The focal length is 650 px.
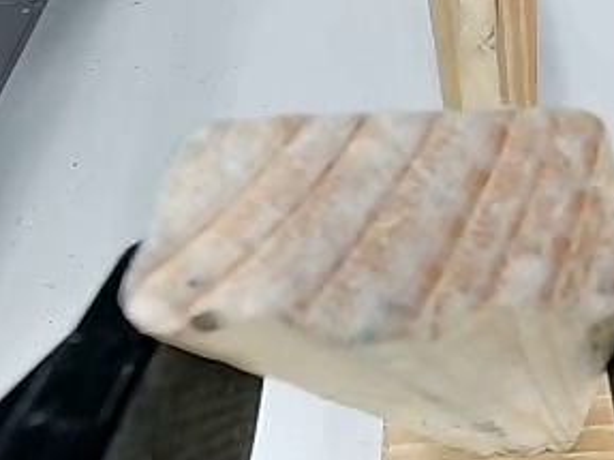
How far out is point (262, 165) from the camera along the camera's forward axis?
7.1cm

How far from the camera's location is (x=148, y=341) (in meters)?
0.065

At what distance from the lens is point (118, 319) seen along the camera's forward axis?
67 mm

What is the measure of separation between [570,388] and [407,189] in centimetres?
3.3

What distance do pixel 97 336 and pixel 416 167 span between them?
35 millimetres

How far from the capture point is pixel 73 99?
40.0cm

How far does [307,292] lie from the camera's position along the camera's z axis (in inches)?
2.44

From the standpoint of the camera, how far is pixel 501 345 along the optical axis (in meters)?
0.064

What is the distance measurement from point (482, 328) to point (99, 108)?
1.199ft

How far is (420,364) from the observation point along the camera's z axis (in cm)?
6.6

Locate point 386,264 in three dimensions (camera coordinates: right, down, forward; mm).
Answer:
(8, 3, 62)

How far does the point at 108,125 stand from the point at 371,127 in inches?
13.18

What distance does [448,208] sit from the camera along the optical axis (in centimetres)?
6.5

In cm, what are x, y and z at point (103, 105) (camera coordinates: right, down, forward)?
(-11.3, -7.2, 39.2)

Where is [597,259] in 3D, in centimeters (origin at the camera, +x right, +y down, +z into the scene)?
(2.9, 0.3, 6.0)

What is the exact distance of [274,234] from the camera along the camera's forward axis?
0.216 feet
